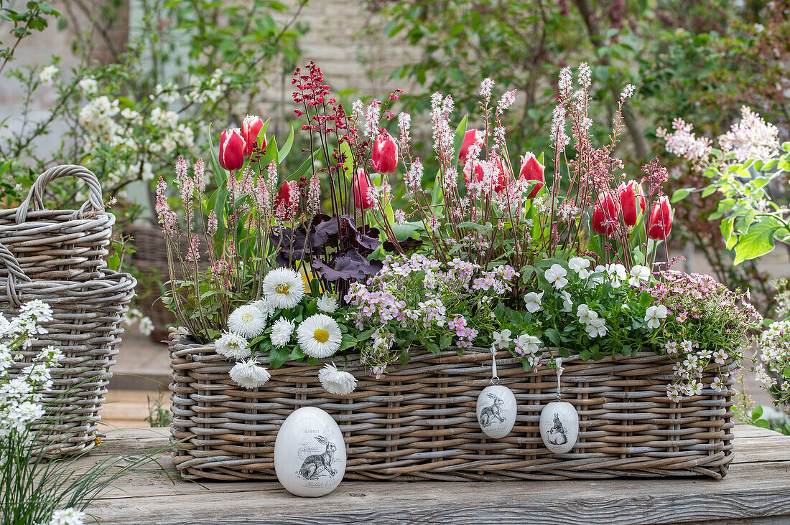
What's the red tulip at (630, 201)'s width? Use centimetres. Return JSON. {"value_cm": 2.8}
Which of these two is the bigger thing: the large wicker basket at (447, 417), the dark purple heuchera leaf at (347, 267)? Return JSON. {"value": "large wicker basket"}
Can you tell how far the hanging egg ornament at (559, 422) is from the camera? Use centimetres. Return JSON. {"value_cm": 95.5}
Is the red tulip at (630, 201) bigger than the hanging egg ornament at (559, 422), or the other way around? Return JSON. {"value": "hanging egg ornament"}
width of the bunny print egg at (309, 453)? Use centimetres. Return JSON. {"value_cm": 7.4}
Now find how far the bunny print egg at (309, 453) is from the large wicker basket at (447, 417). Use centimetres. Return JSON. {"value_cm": 16.7}
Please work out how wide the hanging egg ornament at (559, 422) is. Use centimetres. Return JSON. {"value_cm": 4.1}
